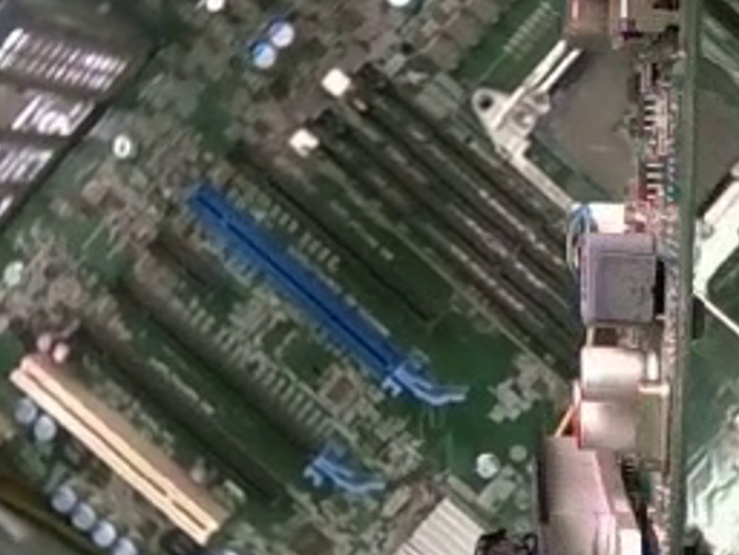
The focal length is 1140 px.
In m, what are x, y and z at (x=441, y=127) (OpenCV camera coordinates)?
(0.025, -0.050, 0.381)

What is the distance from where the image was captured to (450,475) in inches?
15.42

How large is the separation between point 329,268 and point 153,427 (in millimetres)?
82

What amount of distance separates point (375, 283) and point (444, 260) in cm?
2.4

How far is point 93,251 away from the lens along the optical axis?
1.331 ft

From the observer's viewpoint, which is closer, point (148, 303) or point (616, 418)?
point (616, 418)

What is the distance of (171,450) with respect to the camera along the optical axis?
40.6cm

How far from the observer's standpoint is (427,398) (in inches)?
14.76

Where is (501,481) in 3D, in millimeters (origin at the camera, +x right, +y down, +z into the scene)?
(46, 70, 389)

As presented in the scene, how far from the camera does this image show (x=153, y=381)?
0.404m

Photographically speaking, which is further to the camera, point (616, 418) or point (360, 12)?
point (360, 12)

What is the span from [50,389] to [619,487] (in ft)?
0.960

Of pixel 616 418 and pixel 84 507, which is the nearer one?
pixel 616 418

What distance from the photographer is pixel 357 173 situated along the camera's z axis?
1.268 ft

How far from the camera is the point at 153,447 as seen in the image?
1.331 feet

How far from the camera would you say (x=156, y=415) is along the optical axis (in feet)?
1.332

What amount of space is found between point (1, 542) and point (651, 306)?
1.011ft

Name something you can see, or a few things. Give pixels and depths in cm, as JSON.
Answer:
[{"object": "green motherboard", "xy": [314, 113], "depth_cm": 38.8}]
